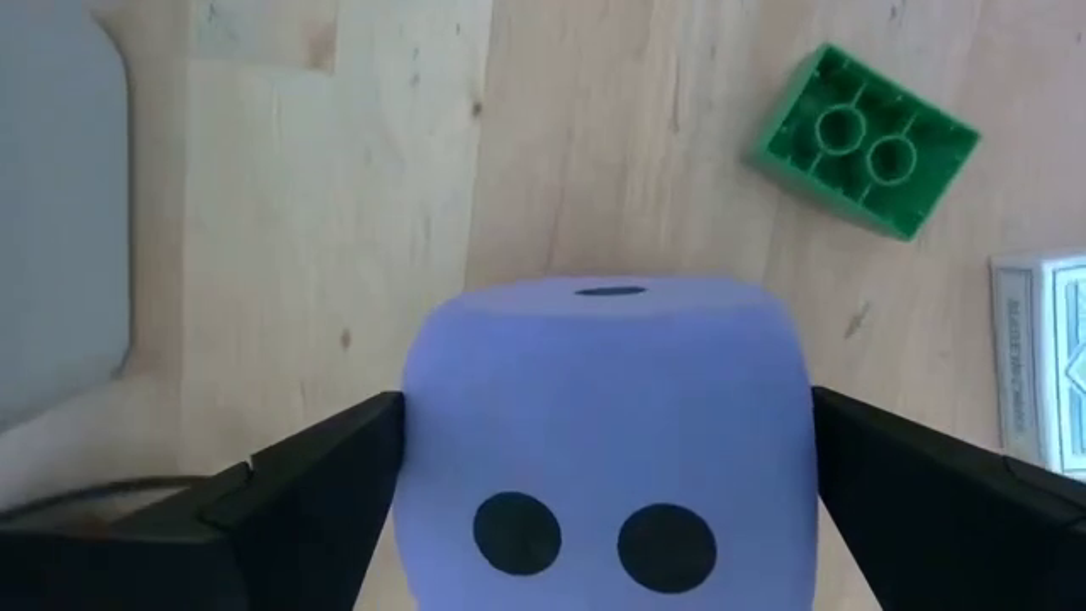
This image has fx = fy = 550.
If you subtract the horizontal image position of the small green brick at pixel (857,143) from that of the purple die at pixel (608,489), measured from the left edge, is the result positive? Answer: No.
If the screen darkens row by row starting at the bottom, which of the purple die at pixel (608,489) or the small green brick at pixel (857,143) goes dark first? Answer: The purple die.
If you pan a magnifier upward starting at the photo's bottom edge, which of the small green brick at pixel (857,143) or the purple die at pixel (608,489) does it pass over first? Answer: The purple die.
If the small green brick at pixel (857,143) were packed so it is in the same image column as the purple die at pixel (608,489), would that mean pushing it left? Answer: Yes.
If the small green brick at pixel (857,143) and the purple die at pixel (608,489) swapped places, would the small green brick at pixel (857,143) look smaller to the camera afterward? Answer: No.
